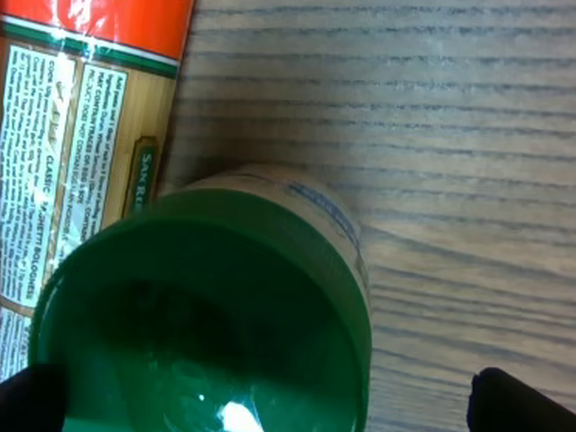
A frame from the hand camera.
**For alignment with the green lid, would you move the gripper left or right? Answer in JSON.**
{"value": "left"}

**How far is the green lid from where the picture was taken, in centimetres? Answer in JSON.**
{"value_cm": 9.0}

